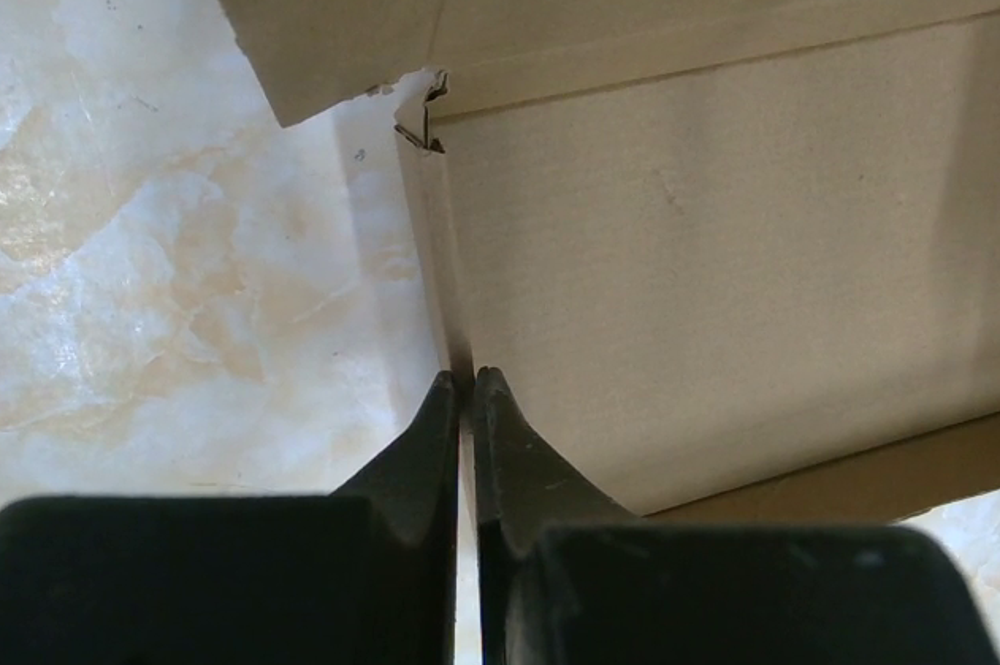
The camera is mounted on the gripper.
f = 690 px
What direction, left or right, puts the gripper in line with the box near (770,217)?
Right.
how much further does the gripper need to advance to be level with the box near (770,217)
0.05 meters.
